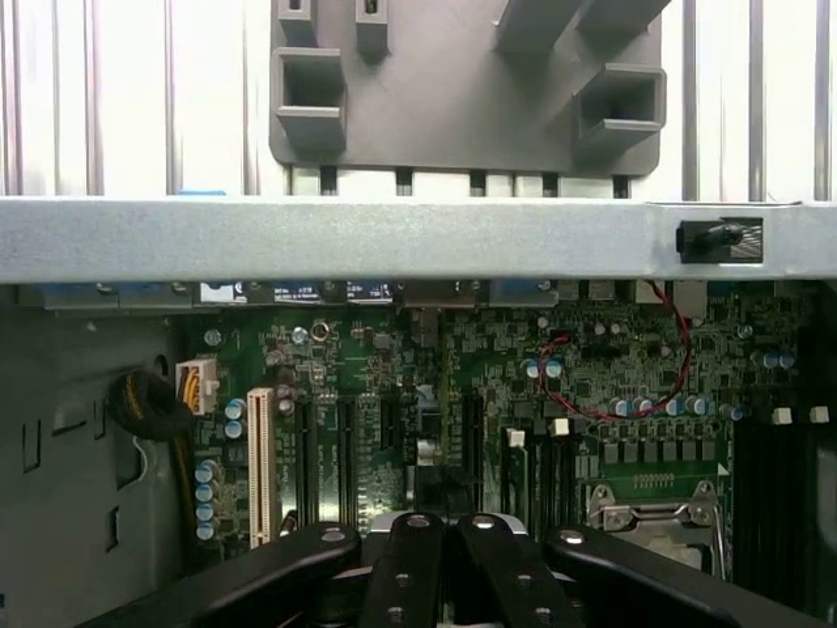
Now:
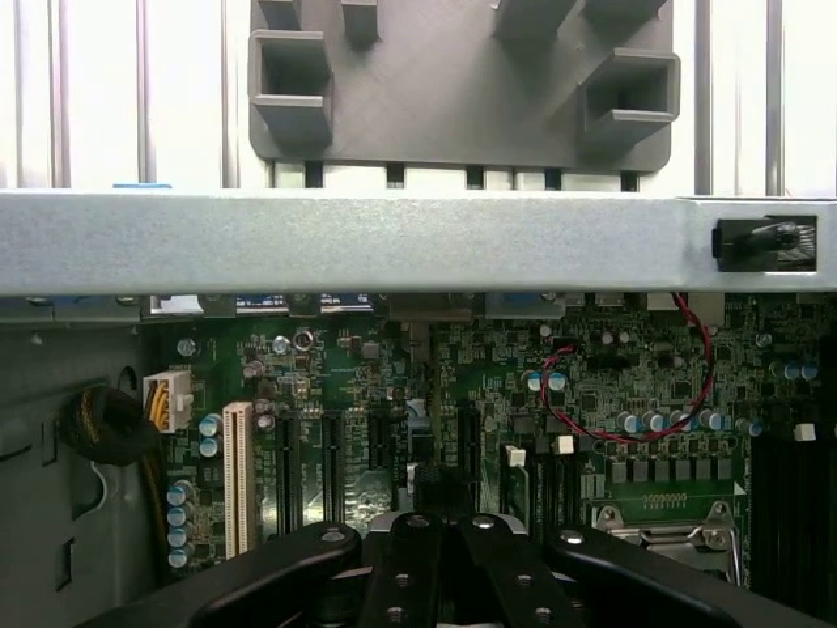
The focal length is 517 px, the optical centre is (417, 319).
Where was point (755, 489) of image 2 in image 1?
[737, 470]
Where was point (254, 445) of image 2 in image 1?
[275, 428]
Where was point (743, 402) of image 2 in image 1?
[726, 389]
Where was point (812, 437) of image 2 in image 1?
[789, 421]
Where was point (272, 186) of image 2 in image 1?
[289, 188]
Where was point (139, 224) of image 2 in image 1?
[212, 224]
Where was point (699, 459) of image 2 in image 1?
[685, 442]
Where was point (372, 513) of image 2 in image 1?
[383, 492]
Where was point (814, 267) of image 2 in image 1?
[760, 260]
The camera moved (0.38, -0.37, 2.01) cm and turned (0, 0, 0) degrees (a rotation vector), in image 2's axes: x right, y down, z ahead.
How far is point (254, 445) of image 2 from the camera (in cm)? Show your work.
In image 1: (275, 428)
Lens distortion: small
Corrected for the turn = (275, 428) rotated by (0, 0, 0) degrees = (275, 428)
Parallax in x = 275 - 254 = 21 px
Pixels from centre = 275 - 417 = -142 px
Depth = (focal length × move right - pixels from centre × move ahead) / parallax = (517 × 0.38 - (-142) × 2.01) / 21 = (196.46 - (-285.42)) / 21 = 481.88 / 21 = 22.9 cm
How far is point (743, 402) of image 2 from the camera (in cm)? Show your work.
In image 1: (726, 389)
Lens distortion: small
Corrected for the turn = (726, 389) rotated by (0, 0, 0) degrees = (726, 389)
Parallax in x = 726 - 743 = -17 px
Pixels from centre = 726 - 417 = 309 px
Depth = (focal length × move right - pixels from centre × move ahead) / parallax = (517 × 0.38 - 309 × 2.01) / (-17) = (196.46 - 621.09) / (-17) = -424.63 / (-17) = 25.0 cm
